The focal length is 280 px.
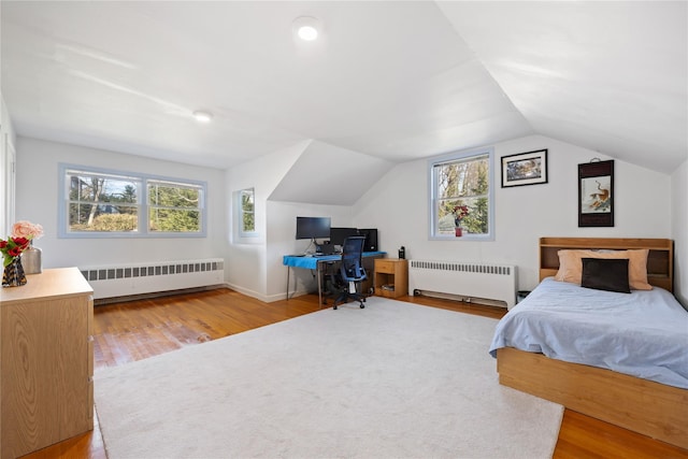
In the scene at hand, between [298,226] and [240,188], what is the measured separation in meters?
1.54

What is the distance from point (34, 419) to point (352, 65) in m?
3.02

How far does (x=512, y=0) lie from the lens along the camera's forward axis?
4.21 ft

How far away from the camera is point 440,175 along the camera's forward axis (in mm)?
5156

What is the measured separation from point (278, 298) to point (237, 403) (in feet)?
10.0

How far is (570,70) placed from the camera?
67.6 inches

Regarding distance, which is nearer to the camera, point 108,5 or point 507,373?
point 108,5

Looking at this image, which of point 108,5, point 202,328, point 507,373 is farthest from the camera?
point 202,328

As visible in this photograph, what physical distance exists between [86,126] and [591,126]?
5645 millimetres

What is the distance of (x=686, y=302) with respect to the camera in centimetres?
266

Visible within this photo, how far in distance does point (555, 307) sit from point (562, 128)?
2050 mm

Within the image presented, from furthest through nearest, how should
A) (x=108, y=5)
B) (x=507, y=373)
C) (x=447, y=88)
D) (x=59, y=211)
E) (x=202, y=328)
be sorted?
(x=59, y=211) > (x=202, y=328) > (x=447, y=88) > (x=507, y=373) > (x=108, y=5)

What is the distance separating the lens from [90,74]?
238cm

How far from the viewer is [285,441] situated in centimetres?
162

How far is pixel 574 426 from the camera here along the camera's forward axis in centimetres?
176

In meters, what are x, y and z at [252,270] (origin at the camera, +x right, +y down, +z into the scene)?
(-1.70, 0.76, 5.24)

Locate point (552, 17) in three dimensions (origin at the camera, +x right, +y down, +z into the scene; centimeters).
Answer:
(96, -97, 130)

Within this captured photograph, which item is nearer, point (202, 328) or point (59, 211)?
point (202, 328)

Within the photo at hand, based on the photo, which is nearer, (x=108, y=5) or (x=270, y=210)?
(x=108, y=5)

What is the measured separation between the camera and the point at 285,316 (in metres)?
4.02

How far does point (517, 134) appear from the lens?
157 inches

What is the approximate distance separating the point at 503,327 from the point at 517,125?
8.81 feet

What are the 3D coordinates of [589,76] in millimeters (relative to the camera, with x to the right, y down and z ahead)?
(1480, -920, 1707)
